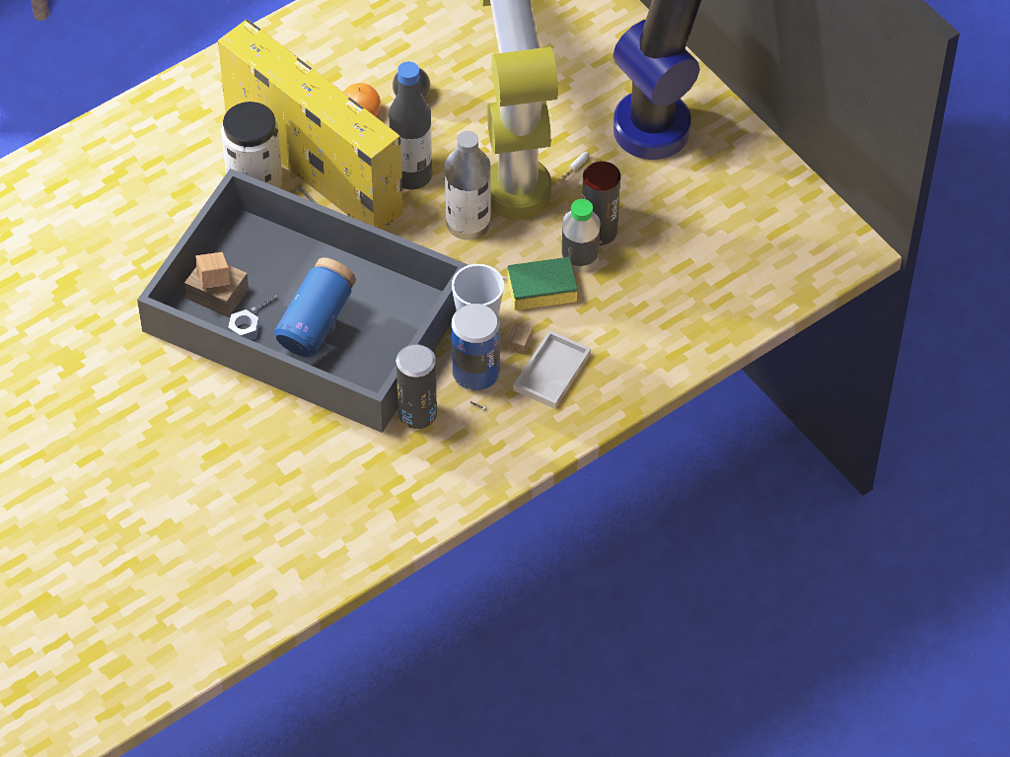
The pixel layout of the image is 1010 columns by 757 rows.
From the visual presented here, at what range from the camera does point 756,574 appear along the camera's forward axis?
480.5cm

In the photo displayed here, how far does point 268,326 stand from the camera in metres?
4.309

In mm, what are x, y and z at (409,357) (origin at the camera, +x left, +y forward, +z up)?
(127, 4120, 28)

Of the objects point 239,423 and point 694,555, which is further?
point 694,555

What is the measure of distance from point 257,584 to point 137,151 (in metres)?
0.766

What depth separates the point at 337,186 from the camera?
4.391 meters

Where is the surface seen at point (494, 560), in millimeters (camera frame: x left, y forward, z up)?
(16, 4817, -285)

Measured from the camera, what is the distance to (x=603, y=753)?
4.623 m

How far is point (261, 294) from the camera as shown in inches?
170.91

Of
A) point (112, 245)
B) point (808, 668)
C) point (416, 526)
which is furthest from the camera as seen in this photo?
point (808, 668)

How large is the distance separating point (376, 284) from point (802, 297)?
602 millimetres

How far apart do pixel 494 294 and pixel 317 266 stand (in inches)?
9.81

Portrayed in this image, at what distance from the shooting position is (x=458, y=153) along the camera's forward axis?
4.281 metres

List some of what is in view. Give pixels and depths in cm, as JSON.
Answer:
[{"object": "can", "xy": [475, 346], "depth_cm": 416.1}, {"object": "block", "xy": [212, 270], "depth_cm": 426.3}]

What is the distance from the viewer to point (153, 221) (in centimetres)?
441.8

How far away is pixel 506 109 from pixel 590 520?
87.6cm

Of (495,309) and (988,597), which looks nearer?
(495,309)

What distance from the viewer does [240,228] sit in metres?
4.408
